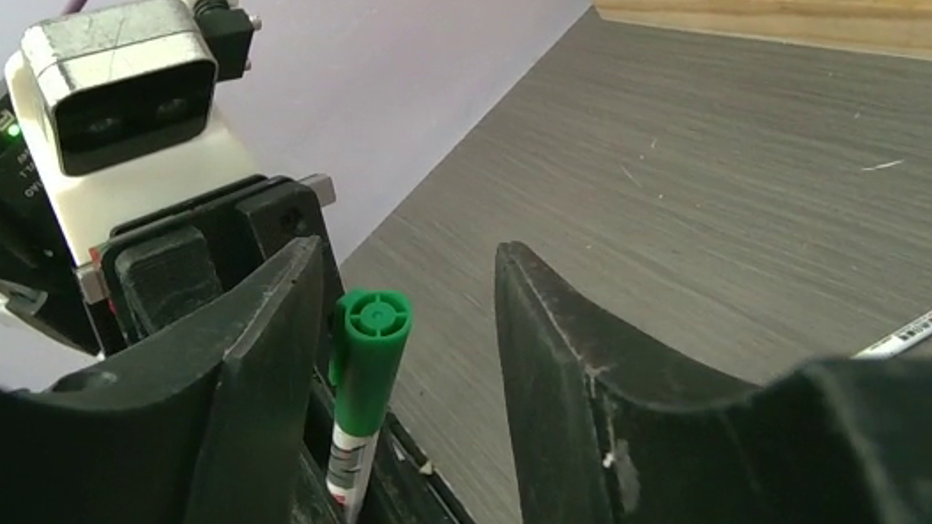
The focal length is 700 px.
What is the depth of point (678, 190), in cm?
57.5
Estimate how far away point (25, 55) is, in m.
0.171
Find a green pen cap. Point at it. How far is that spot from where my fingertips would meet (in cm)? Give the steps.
Where the fingertips would meet: at (406, 254), depth ≈ 14.9 cm
Green pen cap: at (374, 317), depth ≈ 12.0 cm
Forward = object depth − fingertip depth = 12.0 − 14.9 = -2.9 cm
Right of the fingertips ≈ -0.5 cm
Down from the fingertips ≈ 0.8 cm
Straight-line distance = √(forward² + right² + down²) = √((-2.9)² + (-0.5)² + 0.8²) = 3.0 cm
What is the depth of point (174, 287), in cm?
18.0
